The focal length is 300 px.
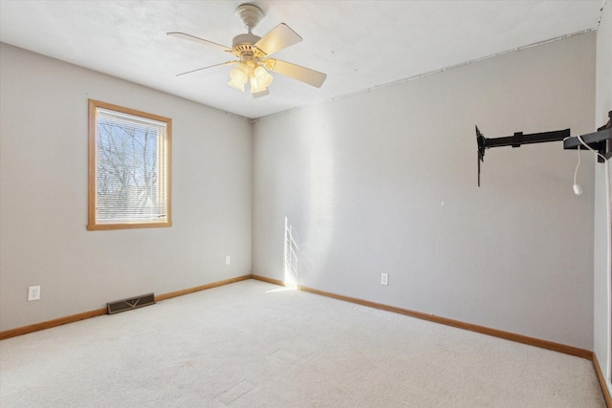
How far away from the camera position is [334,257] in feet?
12.5

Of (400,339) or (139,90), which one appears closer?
(400,339)

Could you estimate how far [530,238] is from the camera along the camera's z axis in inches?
99.3

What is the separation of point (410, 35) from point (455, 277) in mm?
2168

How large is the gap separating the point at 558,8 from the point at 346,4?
4.69ft

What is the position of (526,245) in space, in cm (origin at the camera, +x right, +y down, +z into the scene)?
(184, 34, 254)

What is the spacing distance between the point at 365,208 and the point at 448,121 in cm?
124

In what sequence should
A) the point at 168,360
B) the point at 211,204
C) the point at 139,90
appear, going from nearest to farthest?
the point at 168,360, the point at 139,90, the point at 211,204

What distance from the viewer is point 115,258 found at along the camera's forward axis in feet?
10.7

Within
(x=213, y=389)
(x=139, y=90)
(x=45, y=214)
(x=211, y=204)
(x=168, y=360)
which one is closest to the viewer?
(x=213, y=389)

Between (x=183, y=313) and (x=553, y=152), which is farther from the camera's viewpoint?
(x=183, y=313)

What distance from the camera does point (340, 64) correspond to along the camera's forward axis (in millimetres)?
2895

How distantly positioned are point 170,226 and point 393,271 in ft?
8.91

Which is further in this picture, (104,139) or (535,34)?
(104,139)

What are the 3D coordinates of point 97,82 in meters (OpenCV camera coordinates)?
(-2.15, -1.25, 3.13)

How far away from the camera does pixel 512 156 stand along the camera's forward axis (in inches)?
103

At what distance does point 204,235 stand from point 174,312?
1.18m

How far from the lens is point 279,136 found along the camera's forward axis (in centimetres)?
444

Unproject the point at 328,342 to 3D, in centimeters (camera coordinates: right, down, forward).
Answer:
(19, 116, 254)

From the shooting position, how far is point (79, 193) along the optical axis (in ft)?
9.89

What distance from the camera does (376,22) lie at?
2225mm

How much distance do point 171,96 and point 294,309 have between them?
297 centimetres

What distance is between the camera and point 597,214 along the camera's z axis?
7.14 feet
